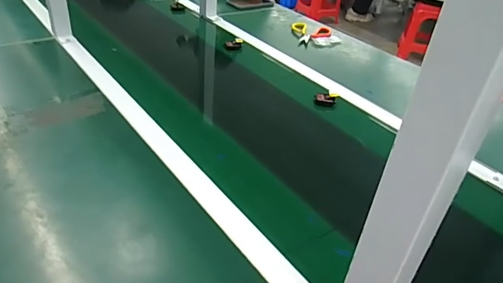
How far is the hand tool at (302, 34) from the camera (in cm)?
120.6
